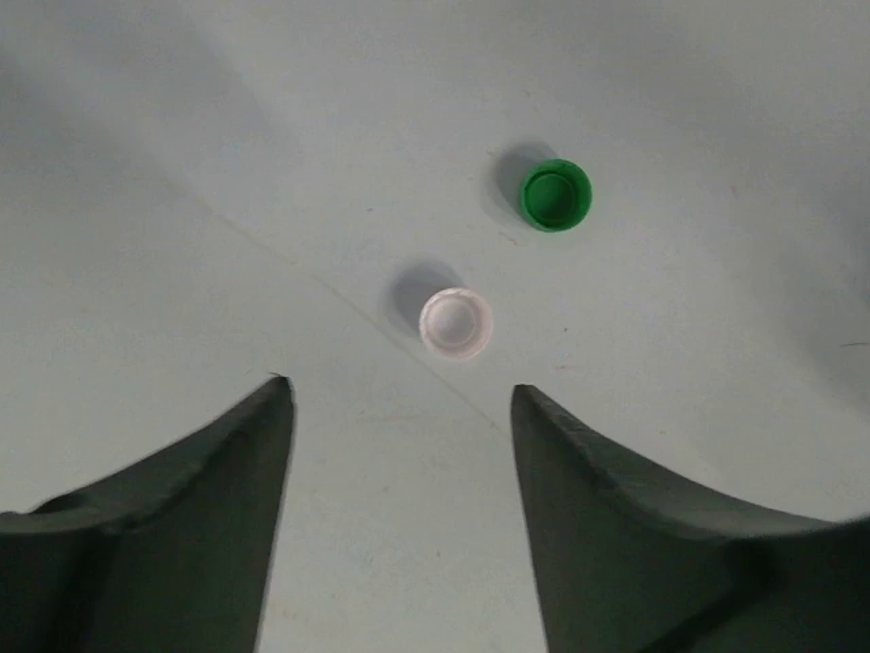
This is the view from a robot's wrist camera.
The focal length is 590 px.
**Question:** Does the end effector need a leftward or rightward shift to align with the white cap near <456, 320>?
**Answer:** right

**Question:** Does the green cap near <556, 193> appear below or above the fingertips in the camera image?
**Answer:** above

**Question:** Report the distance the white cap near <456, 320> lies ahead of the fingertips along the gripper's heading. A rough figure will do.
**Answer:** approximately 0.08 metres

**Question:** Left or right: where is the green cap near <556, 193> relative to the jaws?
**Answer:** right

